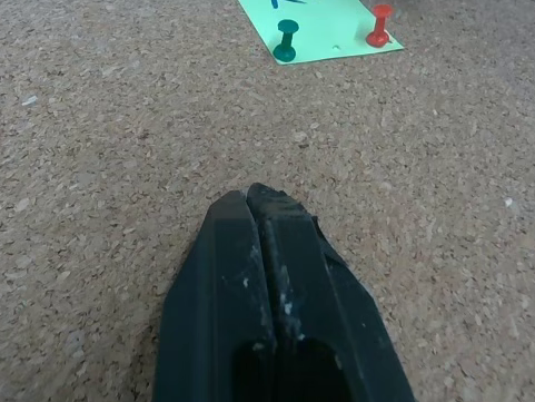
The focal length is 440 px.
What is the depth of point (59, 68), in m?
0.134
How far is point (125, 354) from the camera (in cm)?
8.4
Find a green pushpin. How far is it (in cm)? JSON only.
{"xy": [284, 52], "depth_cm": 14.7}
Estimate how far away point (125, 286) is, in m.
0.092
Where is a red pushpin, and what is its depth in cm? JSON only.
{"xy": [377, 37], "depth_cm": 15.6}
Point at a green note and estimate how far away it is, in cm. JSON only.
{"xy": [336, 25], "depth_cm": 16.3}
